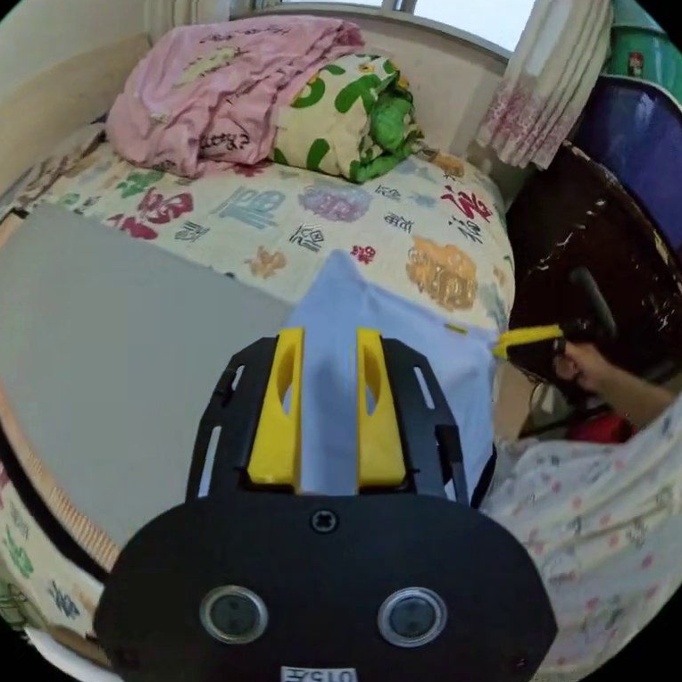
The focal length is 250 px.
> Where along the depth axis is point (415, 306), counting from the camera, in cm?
51.7 centimeters.
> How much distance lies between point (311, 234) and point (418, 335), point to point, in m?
0.335 meters.
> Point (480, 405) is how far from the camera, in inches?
17.3 inches.
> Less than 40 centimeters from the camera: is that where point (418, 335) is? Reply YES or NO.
NO.
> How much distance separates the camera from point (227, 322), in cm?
41.3 centimeters.
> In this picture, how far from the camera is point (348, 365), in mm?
427 millimeters.
